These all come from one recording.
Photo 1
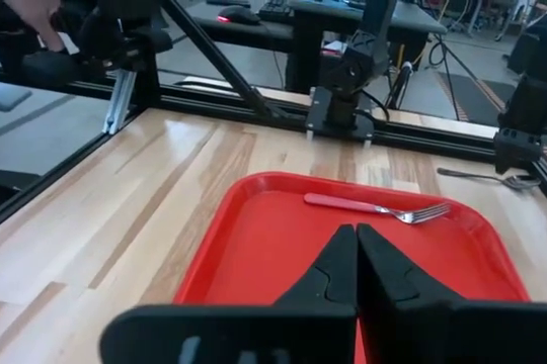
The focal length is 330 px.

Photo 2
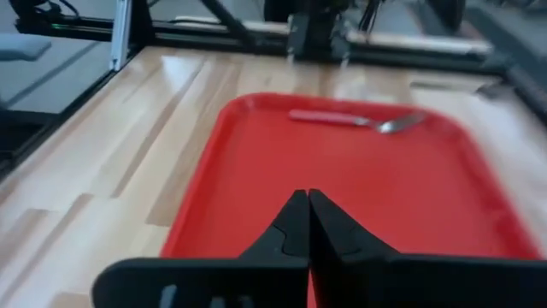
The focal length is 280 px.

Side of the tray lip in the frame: right.
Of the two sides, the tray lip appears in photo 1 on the left.
